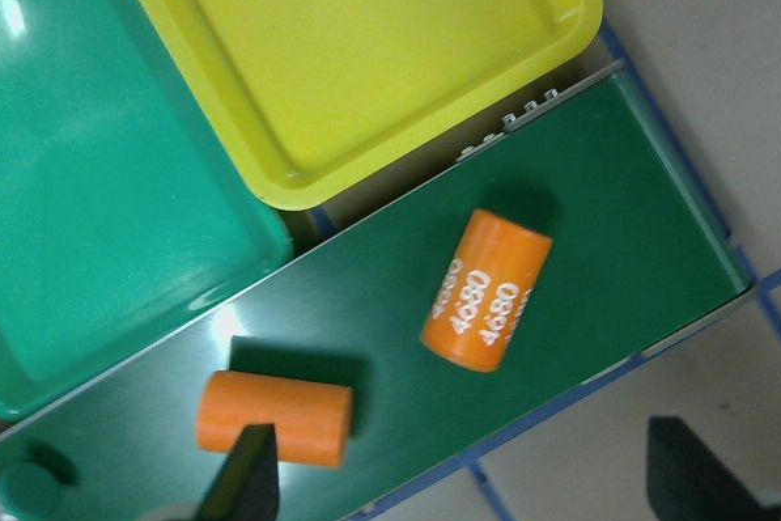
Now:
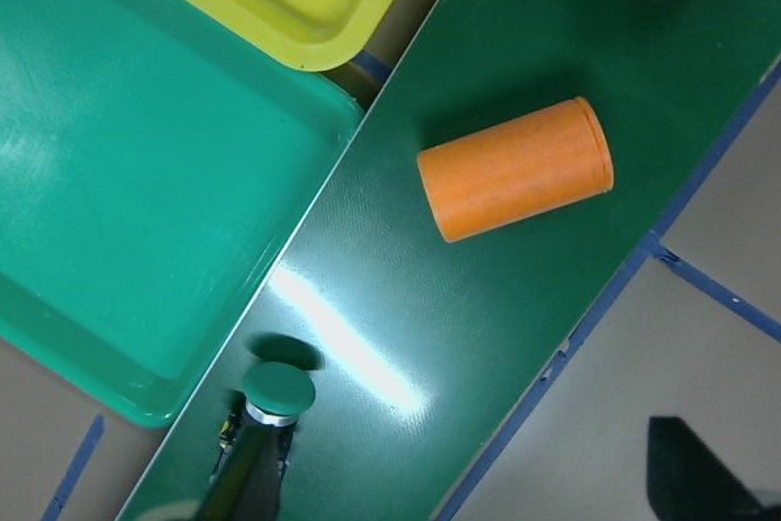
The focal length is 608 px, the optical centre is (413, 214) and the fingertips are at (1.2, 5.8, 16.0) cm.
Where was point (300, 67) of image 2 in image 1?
[260, 197]
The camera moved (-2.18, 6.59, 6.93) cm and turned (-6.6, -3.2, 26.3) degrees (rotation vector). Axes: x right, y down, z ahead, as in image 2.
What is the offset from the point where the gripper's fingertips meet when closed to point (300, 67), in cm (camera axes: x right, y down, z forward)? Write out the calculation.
Match in image 1: (260, 197)
Lens distortion: small
With the camera's turn undone = (260, 197) rotated by (6.6, 3.2, -26.3) degrees = (287, 191)
Parallax in y = 191 - 67 = 124 px
Pixels from centre = 191 - 214 = -23 px
Depth = (focal length * move down - pixels from centre * move ahead) / parallax = (608 * 6.59 - (-23) * 6.93) / 124 = (4006.72 - (-159.39)) / 124 = 4166.11 / 124 = 33.6 cm
Right of the camera = (x - centre x) * depth / focal length = (300 - 413) * 33.6 / 608 = -6.2 cm
Down from the camera = (y - centre y) * depth / focal length = (67 - 214) * 33.6 / 608 = -8.1 cm
Offset = (right, down, depth) - fingertips = (-6.2, -8.1, 33.6) - (1.2, 5.8, 16.0) = (-7.4, -13.9, 17.6) cm
Between the fingers? no
